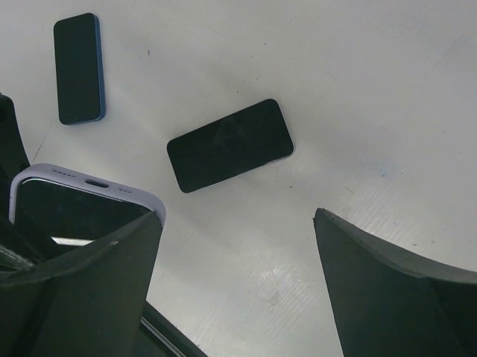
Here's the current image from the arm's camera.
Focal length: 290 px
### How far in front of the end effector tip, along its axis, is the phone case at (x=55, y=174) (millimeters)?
Roughly 14 mm.

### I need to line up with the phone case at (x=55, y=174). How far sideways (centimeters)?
Left: 9.1 cm.

